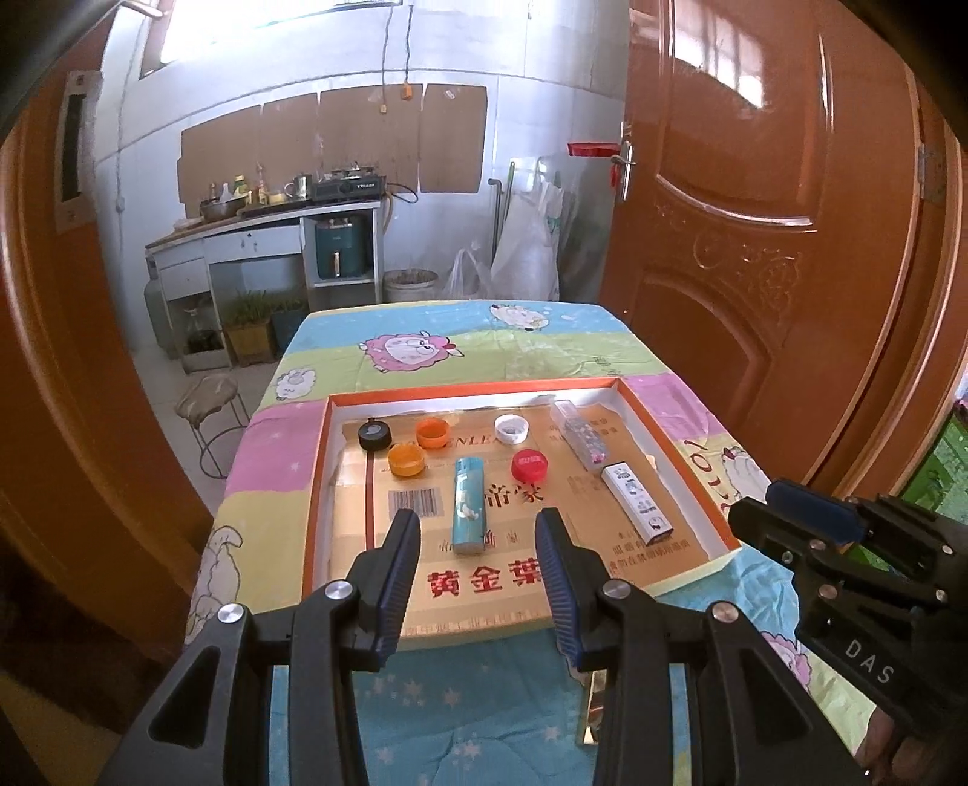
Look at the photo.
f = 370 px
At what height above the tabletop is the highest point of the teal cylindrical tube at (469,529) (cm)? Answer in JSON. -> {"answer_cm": 1.7}
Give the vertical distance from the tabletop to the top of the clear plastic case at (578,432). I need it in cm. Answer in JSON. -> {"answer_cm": 2.4}
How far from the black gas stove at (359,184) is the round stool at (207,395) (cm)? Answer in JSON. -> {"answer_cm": 100.1}
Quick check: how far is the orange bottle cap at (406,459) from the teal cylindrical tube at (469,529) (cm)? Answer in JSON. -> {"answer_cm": 8.4}
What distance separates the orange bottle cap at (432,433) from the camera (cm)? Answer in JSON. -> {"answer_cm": 33.6}
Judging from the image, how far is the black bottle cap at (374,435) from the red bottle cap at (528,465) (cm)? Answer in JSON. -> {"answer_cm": 13.5}
